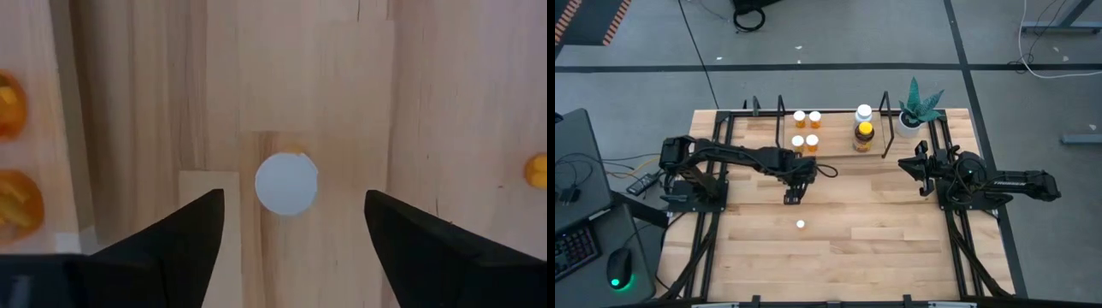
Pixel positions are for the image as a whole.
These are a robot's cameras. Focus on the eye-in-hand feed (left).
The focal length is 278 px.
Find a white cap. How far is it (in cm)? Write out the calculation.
Position in the image: (286, 181)
Endpoints: (286, 152), (286, 215)
Size in the image = 215 − 152 = 63 px
Real size ≈ 2.7 cm
Distance from the camera = focal length × real size ÷ size in the image = 278 × 2.7 ÷ 63 = 11.9 cm
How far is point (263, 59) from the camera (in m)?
0.172
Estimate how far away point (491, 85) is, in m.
0.162
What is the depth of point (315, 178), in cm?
11.9
